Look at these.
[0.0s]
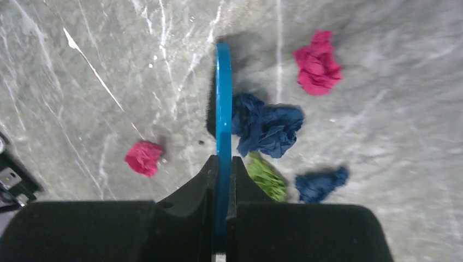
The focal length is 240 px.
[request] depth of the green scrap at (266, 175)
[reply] 25.6 centimetres
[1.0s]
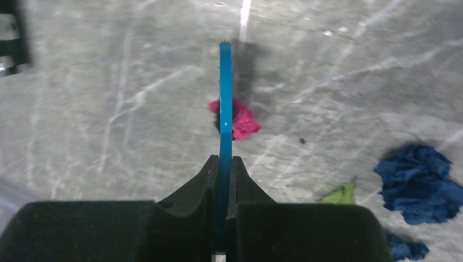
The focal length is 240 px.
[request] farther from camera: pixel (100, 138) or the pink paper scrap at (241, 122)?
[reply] pixel (100, 138)
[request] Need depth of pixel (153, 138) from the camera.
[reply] 29.1 centimetres
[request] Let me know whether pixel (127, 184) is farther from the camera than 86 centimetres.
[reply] no
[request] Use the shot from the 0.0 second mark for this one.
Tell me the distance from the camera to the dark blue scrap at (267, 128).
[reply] 21.1 centimetres
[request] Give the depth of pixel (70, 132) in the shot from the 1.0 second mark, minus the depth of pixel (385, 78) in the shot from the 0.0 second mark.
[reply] 16.4 centimetres
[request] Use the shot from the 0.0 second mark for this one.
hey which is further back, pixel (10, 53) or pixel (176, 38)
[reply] pixel (10, 53)
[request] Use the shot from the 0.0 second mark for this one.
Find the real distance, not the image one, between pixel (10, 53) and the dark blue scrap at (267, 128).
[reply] 31.0 centimetres
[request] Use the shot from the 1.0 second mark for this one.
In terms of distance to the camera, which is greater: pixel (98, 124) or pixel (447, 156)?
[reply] pixel (98, 124)
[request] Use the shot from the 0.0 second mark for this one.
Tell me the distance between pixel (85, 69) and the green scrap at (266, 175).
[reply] 22.9 centimetres
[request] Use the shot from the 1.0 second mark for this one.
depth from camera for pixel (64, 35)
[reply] 27.7 centimetres
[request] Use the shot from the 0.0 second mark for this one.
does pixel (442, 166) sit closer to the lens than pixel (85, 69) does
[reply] yes
